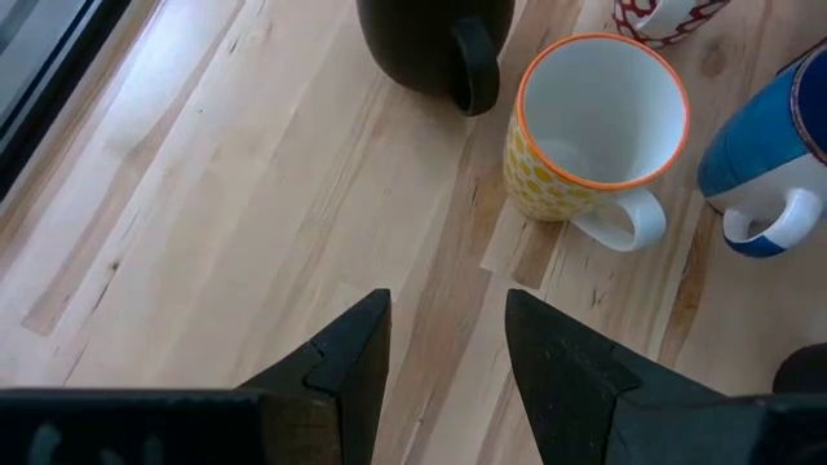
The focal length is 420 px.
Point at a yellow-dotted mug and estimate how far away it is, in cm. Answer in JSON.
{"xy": [598, 127], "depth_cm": 26.8}
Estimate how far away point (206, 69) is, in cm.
34.1
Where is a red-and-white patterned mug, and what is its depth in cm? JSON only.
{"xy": [655, 21], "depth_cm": 26.6}
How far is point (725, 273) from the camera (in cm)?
28.9
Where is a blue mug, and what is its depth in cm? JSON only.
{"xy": [763, 172], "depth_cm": 23.1}
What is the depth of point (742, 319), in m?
0.28
